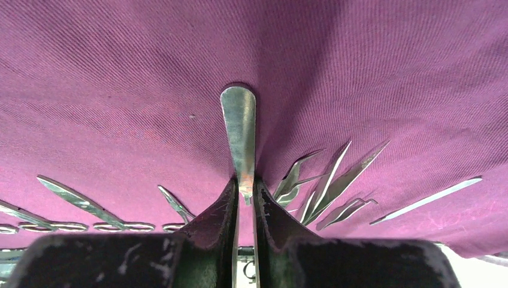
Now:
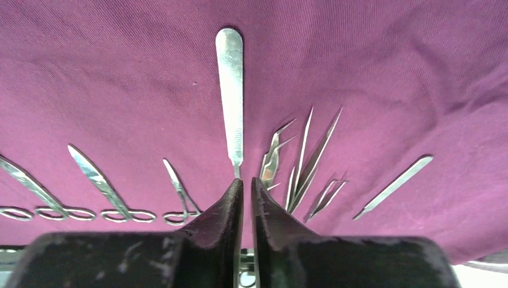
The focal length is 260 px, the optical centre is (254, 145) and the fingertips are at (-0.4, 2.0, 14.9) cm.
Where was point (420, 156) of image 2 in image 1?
[468, 178]
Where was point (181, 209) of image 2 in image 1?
[182, 221]
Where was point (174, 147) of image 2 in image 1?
[170, 175]
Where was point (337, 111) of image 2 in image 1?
[381, 142]
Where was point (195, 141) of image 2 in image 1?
[196, 170]
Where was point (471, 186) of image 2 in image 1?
out of view
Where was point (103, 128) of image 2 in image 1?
[76, 162]
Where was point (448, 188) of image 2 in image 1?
[487, 201]
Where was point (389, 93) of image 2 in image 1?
[456, 121]
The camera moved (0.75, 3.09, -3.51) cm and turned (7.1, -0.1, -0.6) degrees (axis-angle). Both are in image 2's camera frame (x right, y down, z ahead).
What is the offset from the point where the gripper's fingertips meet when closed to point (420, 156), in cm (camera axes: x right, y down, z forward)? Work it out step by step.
Match in image 1: (468, 178)
Lens distortion: small
Without the rotation = (468, 178) rotated by (-7.1, 0.1, 0.6) degrees = (473, 214)
Shift in y = 214 - 156 = 58 px
Pixels from centre = 214 - 145 = 69 px
Depth = (focal length · move down - pixels from centre · move ahead) / shift = (260 · 3.09 - 69 · (-3.51)) / 58 = (803.4 - (-242.19)) / 58 = 1045.59 / 58 = 18.0 cm
Right of the camera ≈ 11.7 cm
Down from the camera ≈ 0.8 cm
Offset = (right, down, depth) - fingertips = (11.7, 0.8, 18.0) - (-0.4, 2.0, 14.9) = (12.1, -1.2, 3.1) cm
Would the fingertips close on that exact spot? no
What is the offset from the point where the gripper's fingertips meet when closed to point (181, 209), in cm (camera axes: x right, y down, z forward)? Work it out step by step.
Match in image 1: (182, 221)
Lens distortion: small
Without the rotation = (182, 221) rotated by (-7.1, 0.1, 0.6) degrees = (178, 257)
Shift in y = 257 - 209 = 48 px
Pixels from centre = 257 - 145 = 112 px
Depth = (focal length · move down - pixels from centre · move ahead) / shift = (260 · 3.09 - 112 · (-3.51)) / 48 = (803.4 - (-393.12)) / 48 = 1196.52 / 48 = 24.9 cm
Right of the camera = (x - centre x) · depth / focal length = (181 - 254) · 24.9 / 260 = -7.0 cm
Down from the camera = (y - centre y) · depth / focal length = (209 - 145) · 24.9 / 260 = 6.1 cm
Offset = (right, down, depth) - fingertips = (-7.0, 6.1, 24.9) - (-0.4, 2.0, 14.9) = (-6.6, 4.1, 10.0) cm
Would the fingertips close on that exact spot? no
